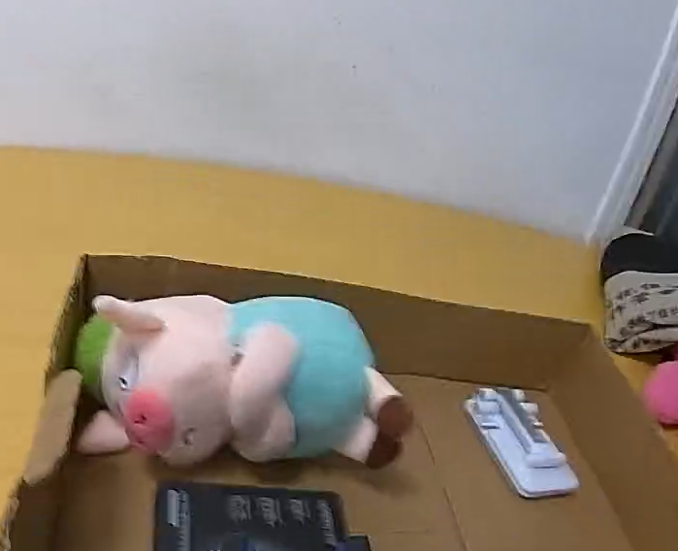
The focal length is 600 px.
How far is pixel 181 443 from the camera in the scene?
32.8cm

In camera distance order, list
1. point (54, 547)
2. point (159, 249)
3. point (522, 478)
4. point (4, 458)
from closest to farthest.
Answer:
point (54, 547), point (4, 458), point (522, 478), point (159, 249)

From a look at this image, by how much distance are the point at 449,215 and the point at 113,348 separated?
75.9 cm

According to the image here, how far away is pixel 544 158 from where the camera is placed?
1.039 metres

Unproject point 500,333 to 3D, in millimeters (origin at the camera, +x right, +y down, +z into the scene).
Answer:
(144, 48, 518)

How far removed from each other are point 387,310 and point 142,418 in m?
0.232

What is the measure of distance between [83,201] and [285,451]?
1.543 ft

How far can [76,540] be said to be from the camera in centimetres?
27.9

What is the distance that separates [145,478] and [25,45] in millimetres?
702

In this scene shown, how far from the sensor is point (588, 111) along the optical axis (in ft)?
3.305

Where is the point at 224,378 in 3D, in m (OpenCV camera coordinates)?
(-0.063, 0.056, 0.321)

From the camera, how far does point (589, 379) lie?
517mm

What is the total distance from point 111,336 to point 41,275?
0.776 feet

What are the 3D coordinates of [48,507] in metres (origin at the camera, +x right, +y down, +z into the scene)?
(-0.151, 0.116, 0.265)

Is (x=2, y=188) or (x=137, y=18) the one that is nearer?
(x=2, y=188)

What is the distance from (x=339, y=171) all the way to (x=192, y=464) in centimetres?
68.2

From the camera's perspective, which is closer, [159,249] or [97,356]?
[97,356]

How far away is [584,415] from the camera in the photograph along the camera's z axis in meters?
0.513

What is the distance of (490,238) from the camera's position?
96.6cm

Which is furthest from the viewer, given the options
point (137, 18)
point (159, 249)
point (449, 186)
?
point (449, 186)

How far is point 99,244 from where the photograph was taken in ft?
1.949

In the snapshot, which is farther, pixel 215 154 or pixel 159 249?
pixel 215 154

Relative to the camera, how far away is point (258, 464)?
373 mm
